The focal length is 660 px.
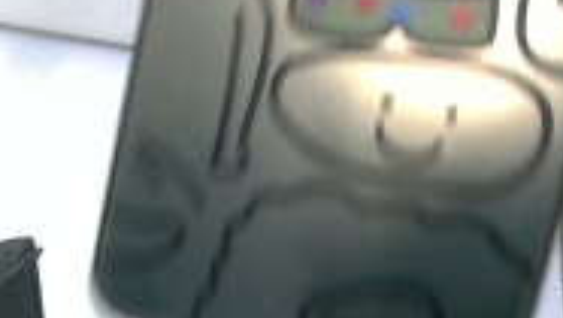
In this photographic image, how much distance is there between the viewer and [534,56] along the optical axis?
0.376ft

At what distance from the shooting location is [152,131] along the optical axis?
12.4cm

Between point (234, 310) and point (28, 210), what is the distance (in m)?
0.147

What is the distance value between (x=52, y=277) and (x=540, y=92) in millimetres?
170

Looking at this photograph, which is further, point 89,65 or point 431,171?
point 89,65

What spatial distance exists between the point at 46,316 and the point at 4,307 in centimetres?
14.5

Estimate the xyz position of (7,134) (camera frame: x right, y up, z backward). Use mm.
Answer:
(-111, 10, -267)

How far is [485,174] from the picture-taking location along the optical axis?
115mm

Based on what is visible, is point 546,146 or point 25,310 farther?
point 546,146

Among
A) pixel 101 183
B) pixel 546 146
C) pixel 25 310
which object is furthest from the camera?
pixel 101 183

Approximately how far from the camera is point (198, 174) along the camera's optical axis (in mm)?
122

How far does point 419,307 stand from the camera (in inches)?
4.53

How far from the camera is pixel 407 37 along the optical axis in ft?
0.387

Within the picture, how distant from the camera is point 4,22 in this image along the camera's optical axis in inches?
12.15

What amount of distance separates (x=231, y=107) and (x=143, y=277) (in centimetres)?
3.6

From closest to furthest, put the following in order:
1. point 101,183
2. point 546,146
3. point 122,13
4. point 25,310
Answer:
1. point 25,310
2. point 546,146
3. point 101,183
4. point 122,13

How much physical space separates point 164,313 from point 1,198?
0.147 meters

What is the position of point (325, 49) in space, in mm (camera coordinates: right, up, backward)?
(8, 19, -120)

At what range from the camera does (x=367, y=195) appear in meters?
0.118

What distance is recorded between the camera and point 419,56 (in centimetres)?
11.8

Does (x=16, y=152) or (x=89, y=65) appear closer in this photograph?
(x=16, y=152)

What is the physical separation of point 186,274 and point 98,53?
209mm

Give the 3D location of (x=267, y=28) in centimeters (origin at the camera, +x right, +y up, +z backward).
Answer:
(-0.2, 2.3, -12.2)
